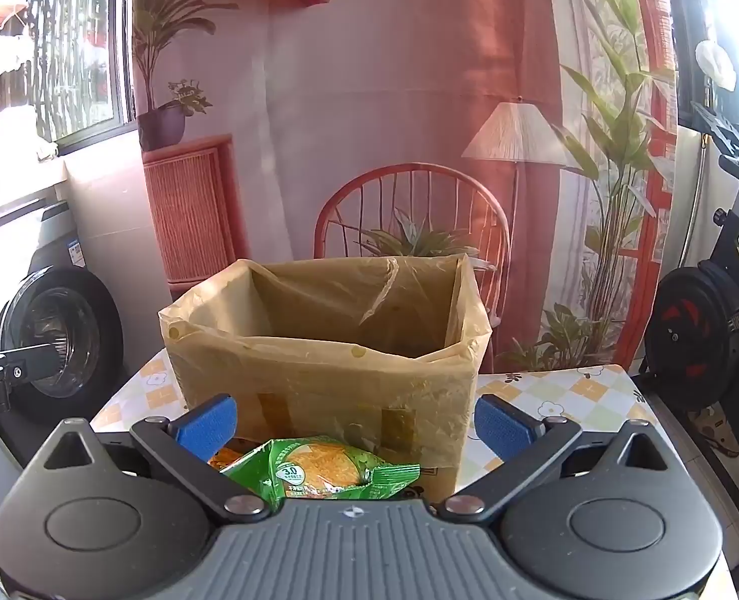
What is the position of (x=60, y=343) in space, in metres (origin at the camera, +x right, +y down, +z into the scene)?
(-1.067, 0.148, 0.970)

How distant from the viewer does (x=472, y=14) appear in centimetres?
53.3

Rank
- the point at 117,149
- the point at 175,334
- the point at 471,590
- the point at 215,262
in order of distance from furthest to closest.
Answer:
the point at 117,149, the point at 215,262, the point at 175,334, the point at 471,590

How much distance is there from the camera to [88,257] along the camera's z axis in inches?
39.67

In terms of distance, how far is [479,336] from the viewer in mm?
273

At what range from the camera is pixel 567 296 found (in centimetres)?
81.8

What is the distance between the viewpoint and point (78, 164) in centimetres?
88.0

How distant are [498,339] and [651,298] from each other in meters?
0.488

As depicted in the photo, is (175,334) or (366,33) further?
(366,33)

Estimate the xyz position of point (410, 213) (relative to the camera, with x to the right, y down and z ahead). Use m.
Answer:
(0.080, -0.166, 0.705)

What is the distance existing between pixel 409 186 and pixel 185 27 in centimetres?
54.5

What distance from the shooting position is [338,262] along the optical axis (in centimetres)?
47.0

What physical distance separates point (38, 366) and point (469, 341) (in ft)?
4.191

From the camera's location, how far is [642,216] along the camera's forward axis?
73.2cm

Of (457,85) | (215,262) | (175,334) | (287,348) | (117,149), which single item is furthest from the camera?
(117,149)

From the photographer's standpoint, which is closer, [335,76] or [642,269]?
[335,76]

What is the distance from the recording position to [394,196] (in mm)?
688

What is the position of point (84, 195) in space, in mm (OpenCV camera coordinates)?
(-922, -345, 925)

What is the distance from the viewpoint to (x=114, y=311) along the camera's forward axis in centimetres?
99.7

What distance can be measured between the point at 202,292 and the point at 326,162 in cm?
37.0

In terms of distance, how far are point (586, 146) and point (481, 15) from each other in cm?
34.8

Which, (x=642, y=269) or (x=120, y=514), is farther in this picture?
(x=642, y=269)

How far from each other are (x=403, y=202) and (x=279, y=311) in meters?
0.337
